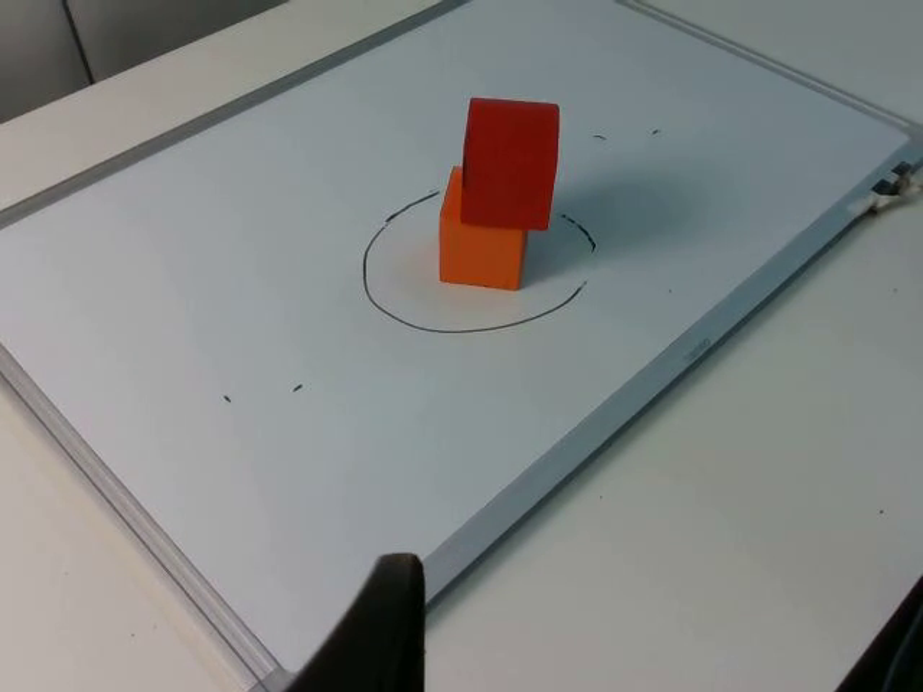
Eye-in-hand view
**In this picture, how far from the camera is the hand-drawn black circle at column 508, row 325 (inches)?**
20 in

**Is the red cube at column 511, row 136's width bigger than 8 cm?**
No

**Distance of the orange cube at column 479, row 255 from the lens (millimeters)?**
515 mm

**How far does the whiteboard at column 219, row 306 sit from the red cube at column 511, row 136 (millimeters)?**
198 mm

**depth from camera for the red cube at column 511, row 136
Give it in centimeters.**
47 cm

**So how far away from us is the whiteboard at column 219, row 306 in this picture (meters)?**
0.52 m

